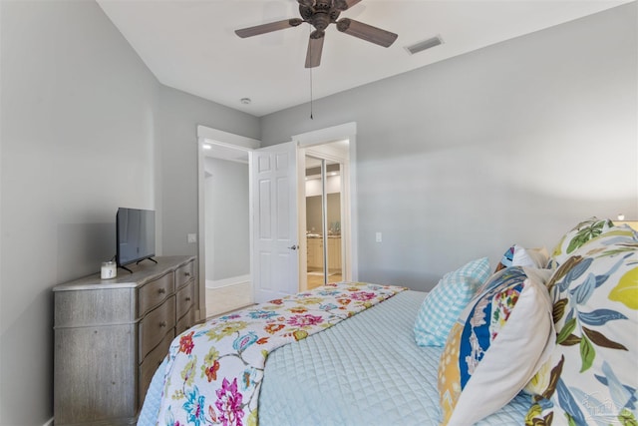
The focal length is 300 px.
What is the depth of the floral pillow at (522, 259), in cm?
142.5
